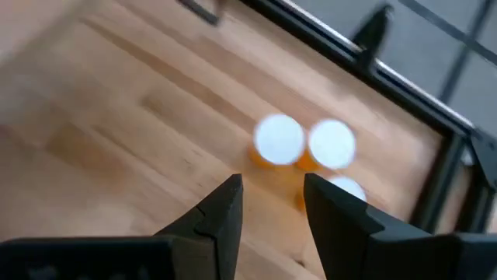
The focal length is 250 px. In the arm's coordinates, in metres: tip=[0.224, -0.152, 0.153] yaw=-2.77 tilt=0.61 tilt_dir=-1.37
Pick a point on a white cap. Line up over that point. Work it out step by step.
White cap: pixel (278, 132)
Where the gripper would land: (245, 195)
Offset right in the image ~ 0.024 m
Offset up in the image ~ 0.053 m
Image right, in the arm's axes = (cos(yaw), sin(yaw)) = (cos(-2.77), sin(-2.77)) = (-0.932, -0.363)
Image up, in the arm's axes = (-sin(yaw), cos(yaw)) = (0.363, -0.932)
Move = offset right * image right + offset up * image up = 0.024 * (-0.932, -0.363) + 0.053 * (0.363, -0.932) = (-0.003, -0.058) m
Target = tip + move = (0.224, -0.152) + (-0.003, -0.058) = (0.221, -0.210) m
Distance to move = sqrt((-0.003)**2 + (-0.058)**2) = 0.058 m
Lined up before moving (within 0.02 m)? 0.058 >= 0.02, so no
